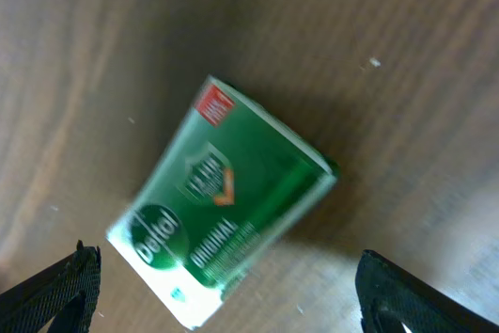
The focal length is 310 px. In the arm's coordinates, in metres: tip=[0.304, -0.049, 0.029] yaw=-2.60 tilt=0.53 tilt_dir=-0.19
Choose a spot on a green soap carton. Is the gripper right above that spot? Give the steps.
Green soap carton: pixel (241, 177)
Going straight down, the gripper lands at: (241, 259)
Gap right in the image ~ 0.001 m
Gap up in the image ~ 0.029 m
Image right, in the arm's axes = (cos(yaw), sin(yaw)) = (cos(-2.60), sin(-2.60)) = (-0.857, -0.516)
Image up, in the arm's axes = (-sin(yaw), cos(yaw)) = (0.516, -0.857)
Move = gap right * image right + gap up * image up = 0.001 * (-0.857, -0.516) + 0.029 * (0.516, -0.857) = (0.014, -0.025) m
Target = tip + move = (0.304, -0.049) + (0.014, -0.025) = (0.318, -0.074) m
Distance to move = sqrt(0.014**2 + (-0.025)**2) = 0.029 m
Lined up (within 0.02 m)? 0.029 >= 0.02, so no
